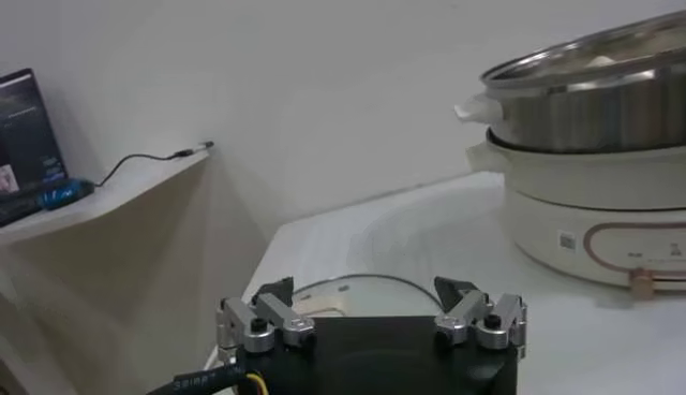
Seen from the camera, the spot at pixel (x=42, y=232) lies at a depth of 18.4 inches.
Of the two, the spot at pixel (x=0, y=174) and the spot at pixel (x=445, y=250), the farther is the spot at pixel (x=0, y=174).
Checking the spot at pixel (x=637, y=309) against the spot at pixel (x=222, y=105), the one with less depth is the spot at pixel (x=637, y=309).
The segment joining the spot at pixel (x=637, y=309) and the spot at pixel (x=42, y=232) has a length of 27.2 inches.
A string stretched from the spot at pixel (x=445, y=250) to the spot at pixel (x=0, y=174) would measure 35.2 inches.
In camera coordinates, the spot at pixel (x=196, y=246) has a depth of 33.0 inches.
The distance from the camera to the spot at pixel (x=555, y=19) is 24.7 inches.
